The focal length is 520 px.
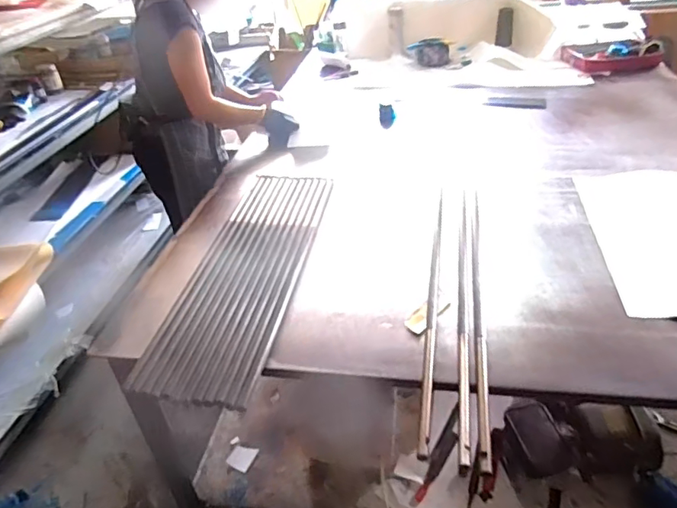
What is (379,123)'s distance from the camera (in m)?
2.01

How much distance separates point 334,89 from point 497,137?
2.478 ft

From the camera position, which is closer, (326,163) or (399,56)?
(326,163)

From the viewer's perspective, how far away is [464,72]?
2.36 m

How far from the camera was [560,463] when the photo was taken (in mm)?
1401

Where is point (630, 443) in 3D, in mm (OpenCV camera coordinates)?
(747, 485, 1343)

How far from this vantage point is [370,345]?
38.08 inches

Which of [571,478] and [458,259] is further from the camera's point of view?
[571,478]

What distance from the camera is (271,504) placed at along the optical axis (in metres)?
1.43

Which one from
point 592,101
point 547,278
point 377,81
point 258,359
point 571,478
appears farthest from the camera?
point 377,81

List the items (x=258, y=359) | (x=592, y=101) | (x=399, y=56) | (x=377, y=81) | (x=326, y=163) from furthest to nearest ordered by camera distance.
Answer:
(x=399, y=56) > (x=377, y=81) > (x=592, y=101) > (x=326, y=163) > (x=258, y=359)

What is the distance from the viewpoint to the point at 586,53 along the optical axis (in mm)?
2458

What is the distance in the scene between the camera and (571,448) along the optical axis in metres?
1.42

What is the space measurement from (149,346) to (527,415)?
1.02 m

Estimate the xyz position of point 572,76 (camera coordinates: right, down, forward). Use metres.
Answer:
(0.981, -0.744, 2.201)

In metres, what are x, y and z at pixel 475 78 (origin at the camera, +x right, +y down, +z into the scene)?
(0.600, -0.767, 2.298)

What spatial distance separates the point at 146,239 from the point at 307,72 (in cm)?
116.5

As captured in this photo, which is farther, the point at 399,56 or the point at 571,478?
the point at 399,56

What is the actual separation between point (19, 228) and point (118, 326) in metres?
1.16

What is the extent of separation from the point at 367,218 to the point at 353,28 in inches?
64.43

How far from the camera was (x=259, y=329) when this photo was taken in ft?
3.35

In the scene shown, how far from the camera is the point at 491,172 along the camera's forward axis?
1544 mm

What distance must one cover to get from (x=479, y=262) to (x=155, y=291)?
28.13 inches
